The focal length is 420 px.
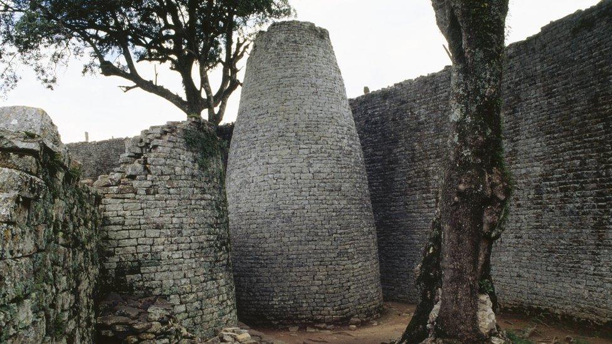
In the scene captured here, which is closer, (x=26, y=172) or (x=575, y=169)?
(x=26, y=172)

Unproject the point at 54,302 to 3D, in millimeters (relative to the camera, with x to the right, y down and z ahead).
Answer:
(-2048, 1061, 3377)

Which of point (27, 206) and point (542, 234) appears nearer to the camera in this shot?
point (27, 206)

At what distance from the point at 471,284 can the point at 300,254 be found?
4615mm

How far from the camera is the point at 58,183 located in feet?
12.2

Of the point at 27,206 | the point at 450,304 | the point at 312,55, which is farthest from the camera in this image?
the point at 312,55

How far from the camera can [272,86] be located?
11008mm

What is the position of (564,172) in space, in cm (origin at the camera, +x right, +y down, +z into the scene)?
(575, 0, 925)

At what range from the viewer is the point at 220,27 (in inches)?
614

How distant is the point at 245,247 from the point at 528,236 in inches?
271

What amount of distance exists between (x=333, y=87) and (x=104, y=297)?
7776 millimetres

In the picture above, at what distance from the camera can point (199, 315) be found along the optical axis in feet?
23.1

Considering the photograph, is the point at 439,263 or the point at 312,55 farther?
the point at 312,55

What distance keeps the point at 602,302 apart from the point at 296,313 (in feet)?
21.4

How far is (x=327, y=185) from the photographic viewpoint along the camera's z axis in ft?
34.3

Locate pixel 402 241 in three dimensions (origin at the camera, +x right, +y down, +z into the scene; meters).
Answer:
(2.94, 2.12, 12.66)

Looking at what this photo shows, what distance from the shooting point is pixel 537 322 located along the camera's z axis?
377 inches

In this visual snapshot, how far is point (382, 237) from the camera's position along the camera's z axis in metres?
13.1

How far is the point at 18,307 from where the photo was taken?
266 centimetres

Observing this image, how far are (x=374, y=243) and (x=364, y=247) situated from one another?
2.05ft

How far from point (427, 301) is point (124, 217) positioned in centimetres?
516

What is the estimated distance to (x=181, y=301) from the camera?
6.77 m

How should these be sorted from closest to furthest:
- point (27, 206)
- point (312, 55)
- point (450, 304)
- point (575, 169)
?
1. point (27, 206)
2. point (450, 304)
3. point (575, 169)
4. point (312, 55)
